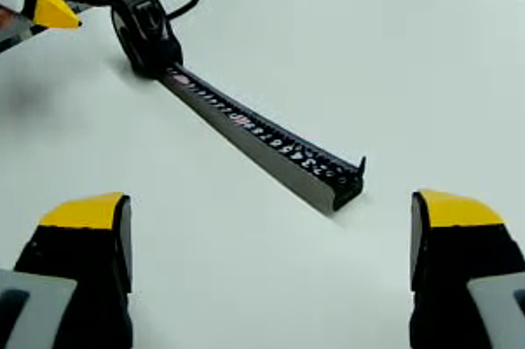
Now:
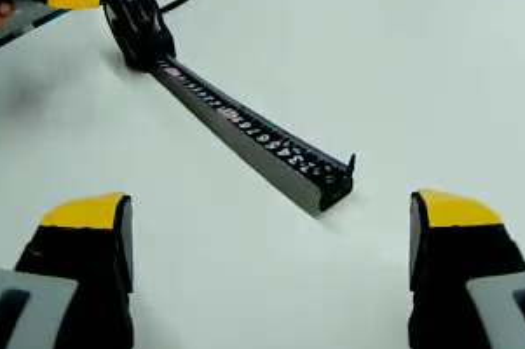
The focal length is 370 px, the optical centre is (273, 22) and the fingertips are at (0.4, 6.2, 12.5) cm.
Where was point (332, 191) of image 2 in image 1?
[344, 191]
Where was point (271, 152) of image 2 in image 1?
[284, 156]
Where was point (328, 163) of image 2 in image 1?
[340, 165]
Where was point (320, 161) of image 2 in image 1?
[331, 164]
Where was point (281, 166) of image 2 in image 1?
[295, 169]
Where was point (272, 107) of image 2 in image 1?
[282, 113]
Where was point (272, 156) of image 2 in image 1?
[286, 159]
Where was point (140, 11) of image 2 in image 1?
[149, 19]
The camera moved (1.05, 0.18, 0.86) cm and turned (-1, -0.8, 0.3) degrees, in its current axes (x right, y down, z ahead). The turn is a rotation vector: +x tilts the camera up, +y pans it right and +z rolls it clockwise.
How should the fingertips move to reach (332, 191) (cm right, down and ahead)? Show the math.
In image 1: (344, 191)
Lens distortion: too large to triangulate
Estimated depth ≈ 16.4 cm
Right of the camera ≈ 2.8 cm
Down from the camera ≈ 8.1 cm
From the fingertips = (right, down, depth) - fingertips = (2.8, 8.1, 16.4) - (0.4, 6.2, 12.5) = (2.4, 1.9, 3.9) cm
Between the fingers? no
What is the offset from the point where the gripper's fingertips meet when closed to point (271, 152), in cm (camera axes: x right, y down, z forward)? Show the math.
In image 1: (284, 156)
Lens distortion: small
Corrected for the turn = (284, 156) rotated by (1, 0.8, -0.3) degrees = (290, 149)
Shift in x = 290 - 271 = 19 px
Pixels from centre = 290 - 273 = 17 px
Depth = (focal length · move right - pixels from centre · move ahead) / shift = (370 · 1.05 - 17 · 0.86) / 19 = (388.5 - 14.62) / 19 = 373.88 / 19 = 19.7 cm
Right of the camera ≈ -0.1 cm
Down from the camera ≈ 7.2 cm
From the fingertips = (right, down, depth) - fingertips = (-0.1, 7.2, 19.7) - (0.4, 6.2, 12.5) = (-0.5, 1.0, 7.2) cm
Between the fingers? no
